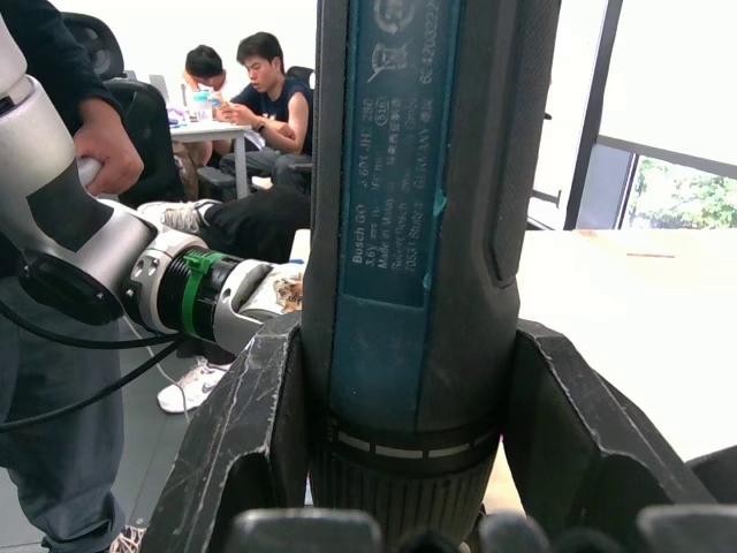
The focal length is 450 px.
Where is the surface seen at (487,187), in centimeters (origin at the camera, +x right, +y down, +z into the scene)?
(1.6, -1.2, 6.2)

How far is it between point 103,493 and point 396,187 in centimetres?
102.3

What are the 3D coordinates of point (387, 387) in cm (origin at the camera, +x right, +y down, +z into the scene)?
(0.3, 1.8, 7.1)

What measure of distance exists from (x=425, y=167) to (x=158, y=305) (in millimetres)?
252

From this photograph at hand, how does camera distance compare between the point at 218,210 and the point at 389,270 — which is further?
the point at 218,210

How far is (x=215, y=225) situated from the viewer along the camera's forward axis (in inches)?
45.98

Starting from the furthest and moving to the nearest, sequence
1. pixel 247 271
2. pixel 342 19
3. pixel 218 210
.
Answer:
1. pixel 218 210
2. pixel 247 271
3. pixel 342 19

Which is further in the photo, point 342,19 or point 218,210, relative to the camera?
point 218,210

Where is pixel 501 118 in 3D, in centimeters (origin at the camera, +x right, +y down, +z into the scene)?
(1.8, -2.1, 6.0)

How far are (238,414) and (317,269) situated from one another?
0.078 feet

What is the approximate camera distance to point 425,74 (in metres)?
0.059

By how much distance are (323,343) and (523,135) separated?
43mm

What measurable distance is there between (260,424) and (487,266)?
0.038 meters

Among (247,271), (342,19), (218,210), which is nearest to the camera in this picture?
(342,19)

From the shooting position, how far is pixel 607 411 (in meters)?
0.061

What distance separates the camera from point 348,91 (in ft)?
0.203

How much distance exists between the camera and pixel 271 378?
0.067 m

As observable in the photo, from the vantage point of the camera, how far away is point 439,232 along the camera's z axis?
0.062m

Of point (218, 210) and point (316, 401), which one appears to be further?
point (218, 210)

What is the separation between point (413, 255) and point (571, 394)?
3.0 centimetres

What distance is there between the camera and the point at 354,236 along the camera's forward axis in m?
0.066

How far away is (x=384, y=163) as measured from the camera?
0.062 metres

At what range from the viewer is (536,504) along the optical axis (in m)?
0.072
